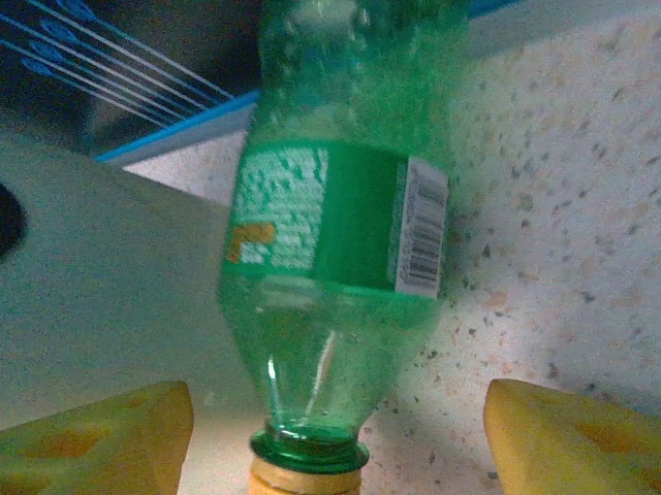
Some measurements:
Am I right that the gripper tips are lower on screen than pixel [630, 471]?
No.

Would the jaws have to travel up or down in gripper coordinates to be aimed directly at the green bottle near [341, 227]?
It's up in the gripper's frame.

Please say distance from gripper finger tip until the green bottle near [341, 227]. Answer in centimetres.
approx 4.0 centimetres

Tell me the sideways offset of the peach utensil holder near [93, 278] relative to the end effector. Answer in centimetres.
Probably 6.7 centimetres left.

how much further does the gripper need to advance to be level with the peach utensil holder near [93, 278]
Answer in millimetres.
Looks like 27 millimetres.

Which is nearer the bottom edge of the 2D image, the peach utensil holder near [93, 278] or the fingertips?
The fingertips are closer to the bottom edge than the peach utensil holder near [93, 278].

